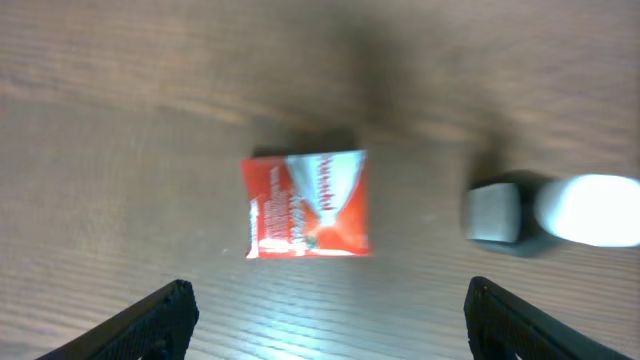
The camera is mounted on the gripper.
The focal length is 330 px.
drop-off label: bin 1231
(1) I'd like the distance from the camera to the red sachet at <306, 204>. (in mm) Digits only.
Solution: 215
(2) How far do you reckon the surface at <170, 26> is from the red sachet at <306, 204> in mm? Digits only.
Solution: 198
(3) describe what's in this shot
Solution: A blurry wrist-camera view of a brown wood-look surface with a small flat item near the middle, another object at the right, and two dark gripper fingers at the bottom.
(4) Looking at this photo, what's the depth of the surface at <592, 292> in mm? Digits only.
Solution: 237
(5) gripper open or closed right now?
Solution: It's open, with a wide gap between the fingers.
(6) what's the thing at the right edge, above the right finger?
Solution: It's a blurry dark object with a bright white rounded end, possibly a capped bottle lying on its side.
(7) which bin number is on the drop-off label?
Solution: The drop-off label says bin 1231.
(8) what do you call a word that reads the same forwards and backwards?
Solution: a palindrome
